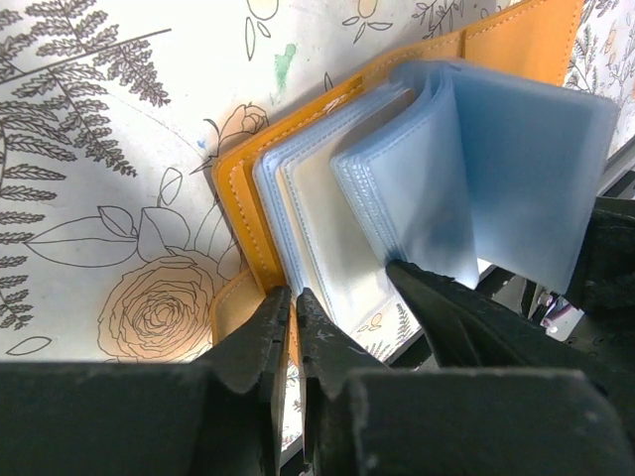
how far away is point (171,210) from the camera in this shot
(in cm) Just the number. 11.3
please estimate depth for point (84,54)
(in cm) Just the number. 8.6
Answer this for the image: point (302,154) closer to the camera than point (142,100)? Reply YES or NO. NO.
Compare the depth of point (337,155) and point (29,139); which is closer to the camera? point (29,139)
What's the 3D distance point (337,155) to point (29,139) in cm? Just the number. 8.0
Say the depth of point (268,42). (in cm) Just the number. 11.4
